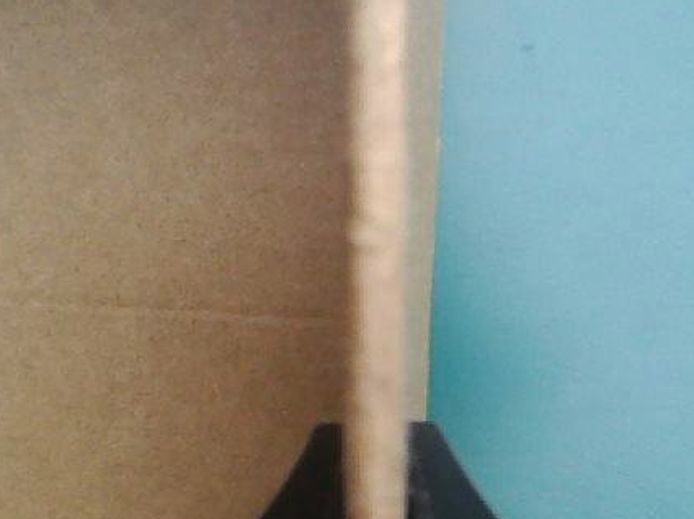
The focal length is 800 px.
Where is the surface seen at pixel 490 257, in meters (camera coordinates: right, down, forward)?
(0.043, -0.001, 0.239)

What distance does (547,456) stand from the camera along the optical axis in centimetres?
24.1

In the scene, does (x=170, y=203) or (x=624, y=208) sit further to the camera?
(x=624, y=208)

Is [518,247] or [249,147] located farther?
[518,247]

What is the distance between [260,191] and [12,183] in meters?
0.053

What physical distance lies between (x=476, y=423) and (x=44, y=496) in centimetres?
12.2

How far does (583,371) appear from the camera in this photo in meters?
0.238

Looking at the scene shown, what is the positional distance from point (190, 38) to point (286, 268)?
5.0 centimetres

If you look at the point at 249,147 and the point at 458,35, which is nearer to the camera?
the point at 249,147

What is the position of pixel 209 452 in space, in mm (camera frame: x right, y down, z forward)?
(-29, 42, 174)

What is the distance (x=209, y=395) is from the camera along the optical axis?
17.3cm

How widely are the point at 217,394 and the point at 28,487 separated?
50 millimetres

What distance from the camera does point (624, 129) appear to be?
23.3cm

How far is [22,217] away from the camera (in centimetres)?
17.5

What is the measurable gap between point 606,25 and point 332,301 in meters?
0.126

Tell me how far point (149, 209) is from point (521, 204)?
0.114 m

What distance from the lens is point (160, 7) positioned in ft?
0.541

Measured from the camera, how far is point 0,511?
18.5 centimetres

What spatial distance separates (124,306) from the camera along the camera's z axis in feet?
0.569

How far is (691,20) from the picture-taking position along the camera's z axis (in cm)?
23.0

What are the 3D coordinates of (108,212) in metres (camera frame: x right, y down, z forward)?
(-0.050, -0.010, 0.172)
